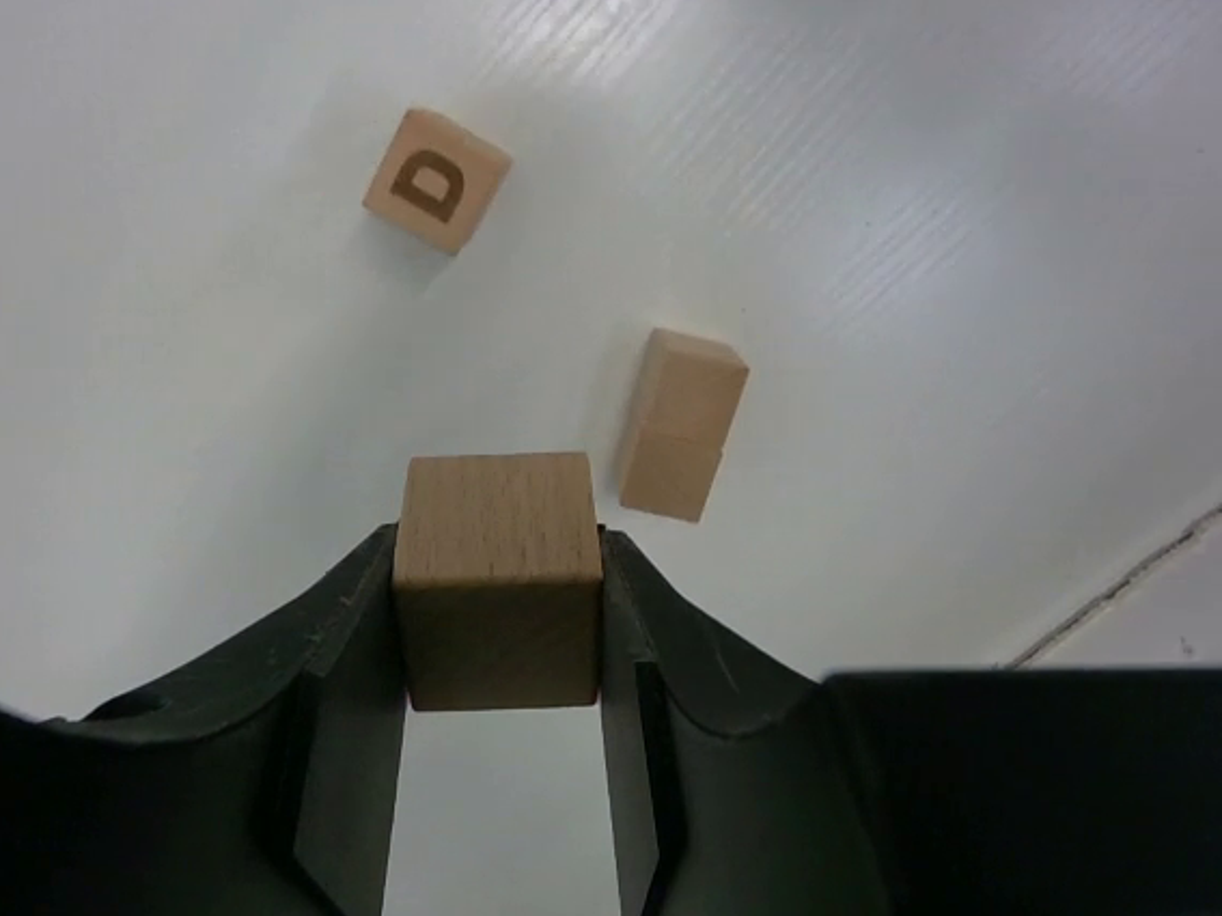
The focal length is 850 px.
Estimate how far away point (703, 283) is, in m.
0.302
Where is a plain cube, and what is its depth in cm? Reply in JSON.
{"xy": [496, 557], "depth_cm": 12.2}
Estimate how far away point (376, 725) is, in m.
0.109
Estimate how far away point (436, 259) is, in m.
0.298
